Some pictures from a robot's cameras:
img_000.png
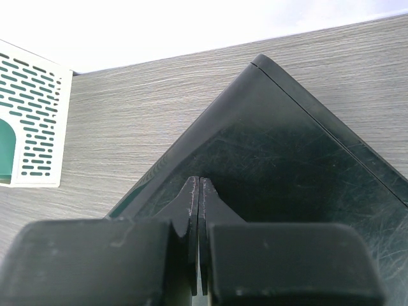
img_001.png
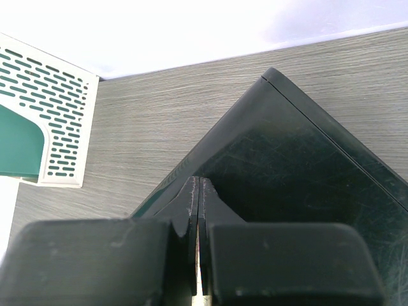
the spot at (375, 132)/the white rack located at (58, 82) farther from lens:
the white rack located at (58, 82)
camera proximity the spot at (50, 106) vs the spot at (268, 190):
the spot at (268, 190)
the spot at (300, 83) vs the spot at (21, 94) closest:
the spot at (300, 83)
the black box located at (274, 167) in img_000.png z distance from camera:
5.5 in
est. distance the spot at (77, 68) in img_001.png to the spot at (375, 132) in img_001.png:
20.5 in
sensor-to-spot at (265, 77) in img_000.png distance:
5.8 in
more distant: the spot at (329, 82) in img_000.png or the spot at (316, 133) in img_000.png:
the spot at (329, 82) in img_000.png
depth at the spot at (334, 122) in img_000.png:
5.1 in
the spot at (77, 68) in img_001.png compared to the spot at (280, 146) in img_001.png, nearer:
the spot at (280, 146) in img_001.png
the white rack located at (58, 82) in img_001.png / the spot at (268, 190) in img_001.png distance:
19.0 in
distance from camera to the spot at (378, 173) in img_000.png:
4.6 in
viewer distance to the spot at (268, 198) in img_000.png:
5.4 in
